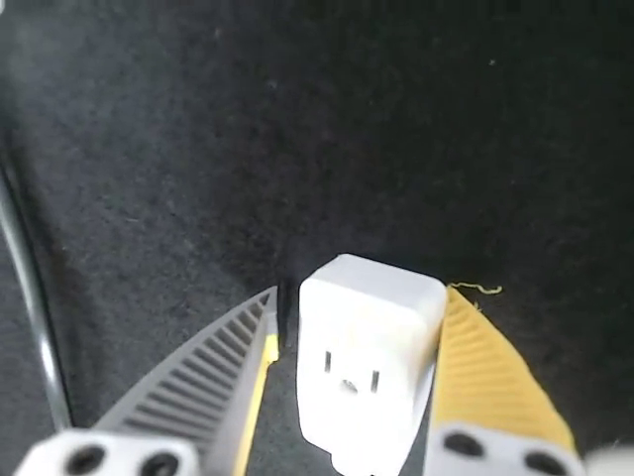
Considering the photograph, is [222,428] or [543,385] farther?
[543,385]

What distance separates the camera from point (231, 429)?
0.09 meters

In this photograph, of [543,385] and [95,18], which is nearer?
[95,18]

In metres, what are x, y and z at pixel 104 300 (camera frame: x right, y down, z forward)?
(-0.059, 0.017, 0.125)

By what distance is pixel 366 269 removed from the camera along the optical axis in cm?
10.7

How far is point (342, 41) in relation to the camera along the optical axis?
9.8 centimetres

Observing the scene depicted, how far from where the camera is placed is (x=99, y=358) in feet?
0.43

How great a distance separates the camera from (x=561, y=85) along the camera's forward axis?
9.9 centimetres

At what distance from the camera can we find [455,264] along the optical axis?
4.54 inches

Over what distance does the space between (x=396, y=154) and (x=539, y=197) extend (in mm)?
36

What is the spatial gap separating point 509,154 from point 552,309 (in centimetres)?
4.4

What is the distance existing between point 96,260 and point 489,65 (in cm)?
10.9

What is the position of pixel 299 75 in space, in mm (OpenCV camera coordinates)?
(-4, -37, 101)

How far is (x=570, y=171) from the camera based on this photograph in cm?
10.5

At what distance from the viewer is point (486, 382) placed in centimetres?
9.0

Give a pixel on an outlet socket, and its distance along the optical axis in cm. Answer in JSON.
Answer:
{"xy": [361, 367], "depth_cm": 10.5}
